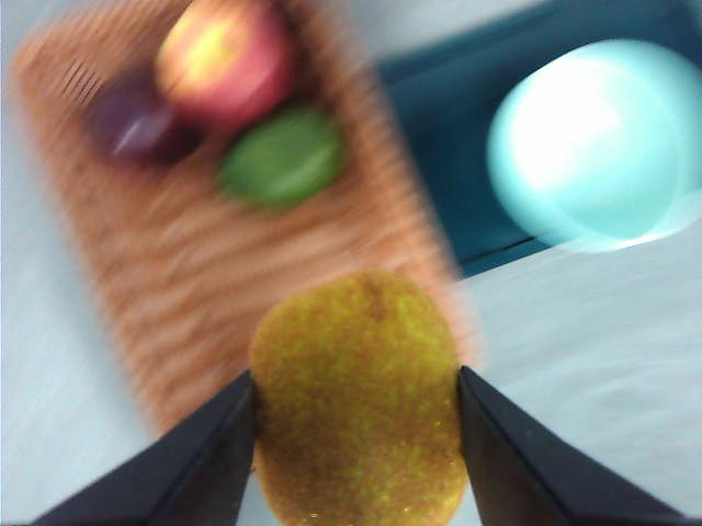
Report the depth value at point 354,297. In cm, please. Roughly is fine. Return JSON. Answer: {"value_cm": 12}
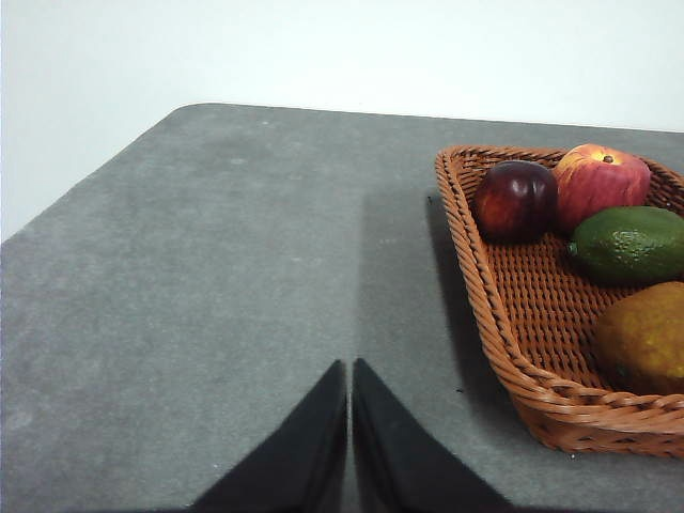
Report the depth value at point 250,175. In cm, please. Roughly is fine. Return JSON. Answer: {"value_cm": 51}
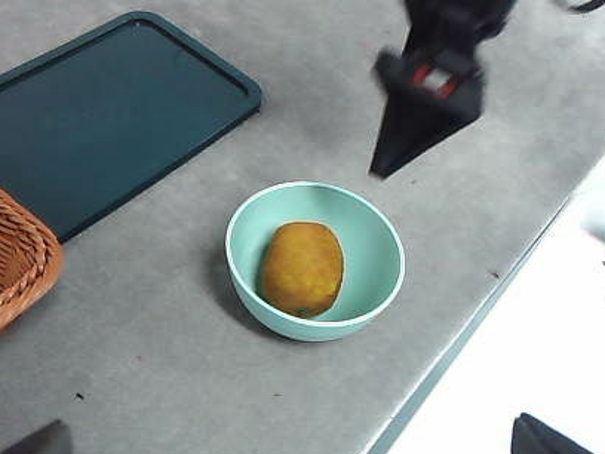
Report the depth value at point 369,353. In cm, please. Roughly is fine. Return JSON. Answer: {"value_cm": 46}
